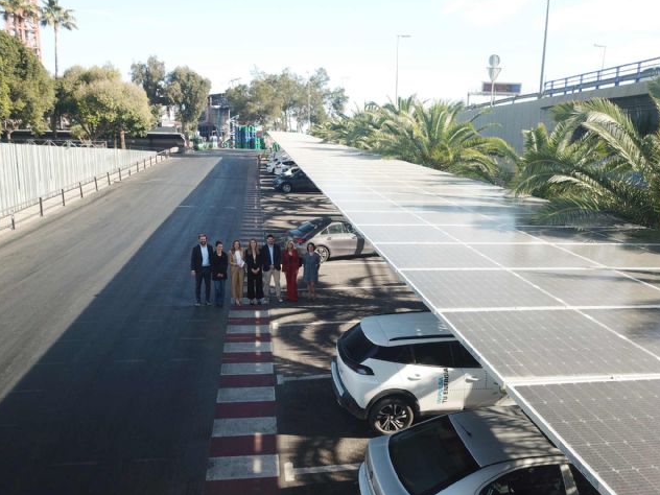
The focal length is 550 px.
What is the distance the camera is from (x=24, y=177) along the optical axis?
2764cm

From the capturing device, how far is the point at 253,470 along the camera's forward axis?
24.2ft

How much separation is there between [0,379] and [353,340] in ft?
21.1

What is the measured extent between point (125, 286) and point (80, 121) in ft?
176

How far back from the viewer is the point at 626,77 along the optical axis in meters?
23.3

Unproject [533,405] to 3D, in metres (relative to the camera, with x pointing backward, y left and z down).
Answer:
(-4.49, -1.66, 1.29)

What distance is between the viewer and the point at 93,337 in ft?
38.9

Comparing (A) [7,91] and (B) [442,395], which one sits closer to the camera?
(B) [442,395]

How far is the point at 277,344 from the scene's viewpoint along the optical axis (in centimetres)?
1174

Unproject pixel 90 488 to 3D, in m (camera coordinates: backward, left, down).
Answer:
(-6.96, 3.04, 3.05)

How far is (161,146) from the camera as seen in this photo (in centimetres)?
7880

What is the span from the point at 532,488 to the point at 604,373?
4.43 feet

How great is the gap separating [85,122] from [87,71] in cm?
880

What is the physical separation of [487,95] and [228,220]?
3850cm

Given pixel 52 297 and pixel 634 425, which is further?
pixel 52 297

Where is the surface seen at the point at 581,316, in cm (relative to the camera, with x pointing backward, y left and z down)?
(-652, -299, 83)

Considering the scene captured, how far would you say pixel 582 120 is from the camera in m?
11.5

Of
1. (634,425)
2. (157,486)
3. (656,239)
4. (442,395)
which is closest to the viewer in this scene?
(634,425)

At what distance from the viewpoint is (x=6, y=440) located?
7993 millimetres

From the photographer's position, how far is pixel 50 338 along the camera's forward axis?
11.7 m

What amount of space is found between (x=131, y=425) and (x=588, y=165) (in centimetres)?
1198

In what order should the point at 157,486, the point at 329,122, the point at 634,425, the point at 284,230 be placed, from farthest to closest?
1. the point at 329,122
2. the point at 284,230
3. the point at 157,486
4. the point at 634,425

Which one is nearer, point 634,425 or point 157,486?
point 634,425
